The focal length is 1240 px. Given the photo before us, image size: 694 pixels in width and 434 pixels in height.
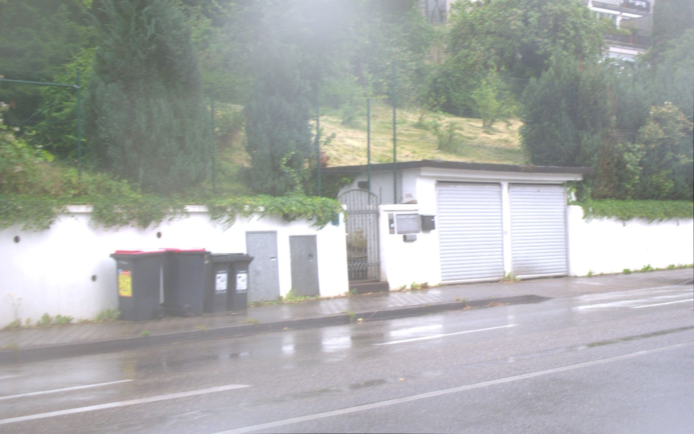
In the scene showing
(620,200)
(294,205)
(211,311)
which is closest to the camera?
(211,311)

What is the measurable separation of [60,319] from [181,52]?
484 centimetres

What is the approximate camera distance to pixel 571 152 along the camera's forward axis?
2977cm

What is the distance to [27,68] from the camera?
83.9ft

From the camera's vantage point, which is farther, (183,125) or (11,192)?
(183,125)

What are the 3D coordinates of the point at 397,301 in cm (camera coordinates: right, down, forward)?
(102, 172, 2411)

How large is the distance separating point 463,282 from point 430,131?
47.8 ft

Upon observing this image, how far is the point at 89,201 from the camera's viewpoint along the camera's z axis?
721 inches

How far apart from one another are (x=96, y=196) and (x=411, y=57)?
102 ft

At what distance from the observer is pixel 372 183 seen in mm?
25797

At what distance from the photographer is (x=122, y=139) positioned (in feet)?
63.3

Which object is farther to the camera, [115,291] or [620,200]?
[620,200]

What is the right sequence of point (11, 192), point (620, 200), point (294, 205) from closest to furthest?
1. point (11, 192)
2. point (294, 205)
3. point (620, 200)

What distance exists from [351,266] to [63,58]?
28.3 ft

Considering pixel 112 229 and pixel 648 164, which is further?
pixel 648 164

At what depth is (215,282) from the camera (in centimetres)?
1916

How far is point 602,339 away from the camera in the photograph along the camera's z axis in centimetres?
1357

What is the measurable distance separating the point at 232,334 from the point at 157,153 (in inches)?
157

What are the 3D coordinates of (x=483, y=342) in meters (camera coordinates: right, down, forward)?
(1.56, 1.45, 13.90)

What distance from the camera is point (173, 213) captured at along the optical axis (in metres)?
19.4

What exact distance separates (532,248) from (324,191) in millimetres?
4916

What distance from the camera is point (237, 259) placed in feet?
65.1

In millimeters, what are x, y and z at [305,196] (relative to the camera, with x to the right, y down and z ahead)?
(-687, -288, 21915)
